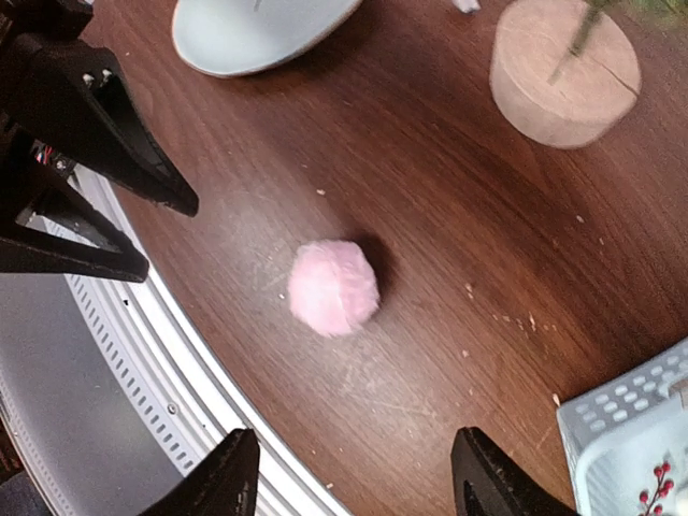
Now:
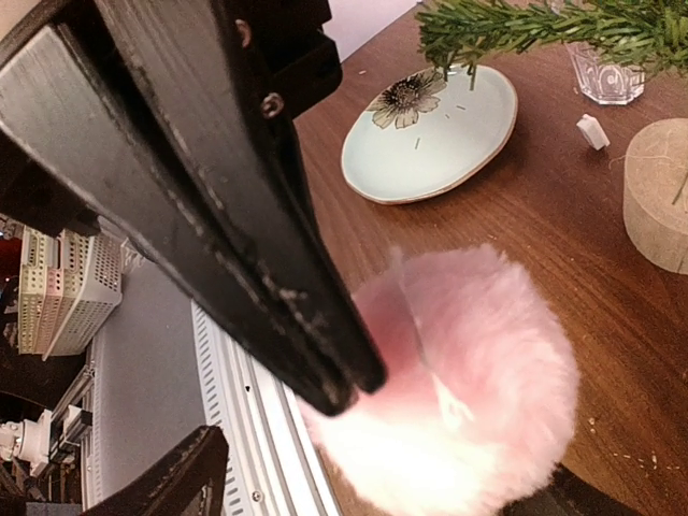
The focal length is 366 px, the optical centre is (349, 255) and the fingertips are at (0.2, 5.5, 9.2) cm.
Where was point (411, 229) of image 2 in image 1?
[256, 100]
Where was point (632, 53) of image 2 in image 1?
out of view
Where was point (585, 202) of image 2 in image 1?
[449, 66]
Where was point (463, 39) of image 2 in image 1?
out of view
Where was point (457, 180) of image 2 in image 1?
[305, 44]
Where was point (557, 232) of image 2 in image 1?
[418, 97]
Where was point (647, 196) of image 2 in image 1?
[520, 71]
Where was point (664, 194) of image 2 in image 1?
[540, 71]
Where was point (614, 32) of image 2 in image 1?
out of view
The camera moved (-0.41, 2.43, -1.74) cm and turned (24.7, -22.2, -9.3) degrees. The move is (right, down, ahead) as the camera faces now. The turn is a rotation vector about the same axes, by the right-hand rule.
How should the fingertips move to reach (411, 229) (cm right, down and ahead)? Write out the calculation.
Same point in image 1: (256, 100)
Lens distortion: too large to triangulate
Estimated depth ≈ 32.4 cm
Right of the camera = (x − centre x) × depth ÷ focal length = (411 − 349) × 32.4 ÷ 366 = 5.5 cm
Down from the camera = (y − centre y) × depth ÷ focal length = (229 − 255) × 32.4 ÷ 366 = -2.3 cm
Offset = (right, down, depth) − fingertips = (5.5, -2.3, 32.4) − (0.2, 5.5, 9.2) = (5.3, -7.8, 23.2) cm
If I closed now, would that point be between the fingertips? no
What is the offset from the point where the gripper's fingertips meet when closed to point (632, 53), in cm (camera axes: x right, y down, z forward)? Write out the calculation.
Same point in image 1: out of view, so can't triangulate
Estimated depth ≈ 9.0 cm
Right of the camera ≈ 10.3 cm
Down from the camera ≈ -7.4 cm
Offset = (right, down, depth) − fingertips = (10.3, -7.4, 9.0) − (0.2, 5.5, 9.2) = (10.1, -12.9, -0.2) cm
If I closed now, would that point be between the fingertips? no
